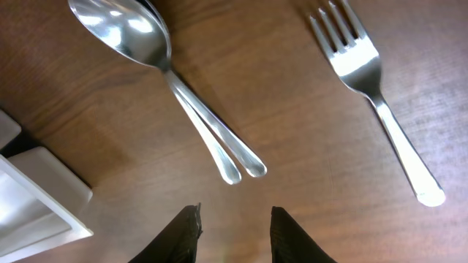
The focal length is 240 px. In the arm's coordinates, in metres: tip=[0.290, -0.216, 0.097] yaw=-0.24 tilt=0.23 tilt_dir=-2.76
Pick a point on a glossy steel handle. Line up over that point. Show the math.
Glossy steel handle: pixel (428, 190)
Spot straight below the gripper: (258, 103)
Error right in the image ≈ 0.145 m
Error up in the image ≈ -0.065 m
Image right, in the arm's axes = (cos(yaw), sin(yaw)) = (cos(-0.24), sin(-0.24)) = (0.971, -0.238)
Image up, in the arm's axes = (-sin(yaw), cos(yaw)) = (0.238, 0.971)
Move = error right · image right + error up · image up = 0.145 · (0.971, -0.238) + (-0.065) · (0.238, 0.971) = (0.125, -0.098) m
Target = tip + move = (0.290, -0.216) + (0.125, -0.098) = (0.415, -0.314) m
Length of the move = √(0.125² + (-0.098)²) = 0.159 m
Lined up before moving (within 0.02 m)? 0.159 ≥ 0.02, so no
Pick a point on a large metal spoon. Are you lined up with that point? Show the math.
Large metal spoon: pixel (119, 20)
Spot straight below the gripper: (258, 103)
Error right in the image ≈ -0.091 m
Error up in the image ≈ 0.059 m
Image right, in the arm's axes = (cos(yaw), sin(yaw)) = (cos(-0.24), sin(-0.24)) = (0.971, -0.238)
Image up, in the arm's axes = (-sin(yaw), cos(yaw)) = (0.238, 0.971)
Move = error right · image right + error up · image up = -0.091 · (0.971, -0.238) + 0.059 · (0.238, 0.971) = (-0.074, 0.079) m
Target = tip + move = (0.290, -0.216) + (-0.074, 0.079) = (0.216, -0.137) m
Length of the move = √((-0.074)² + 0.079²) = 0.108 m
Lined up (within 0.02 m)? 0.108 ≥ 0.02, so no
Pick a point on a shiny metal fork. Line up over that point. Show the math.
Shiny metal fork: pixel (353, 58)
Spot straight below the gripper: (258, 103)
Error right in the image ≈ 0.059 m
Error up in the image ≈ 0.038 m
Image right, in the arm's axes = (cos(yaw), sin(yaw)) = (cos(-0.24), sin(-0.24)) = (0.971, -0.238)
Image up, in the arm's axes = (-sin(yaw), cos(yaw)) = (0.238, 0.971)
Move = error right · image right + error up · image up = 0.059 · (0.971, -0.238) + 0.038 · (0.238, 0.971) = (0.066, 0.023) m
Target = tip + move = (0.290, -0.216) + (0.066, 0.023) = (0.356, -0.193) m
Length of the move = √(0.066² + 0.023²) = 0.070 m
Lined up before moving (within 0.02 m)? 0.070 ≥ 0.02, so no
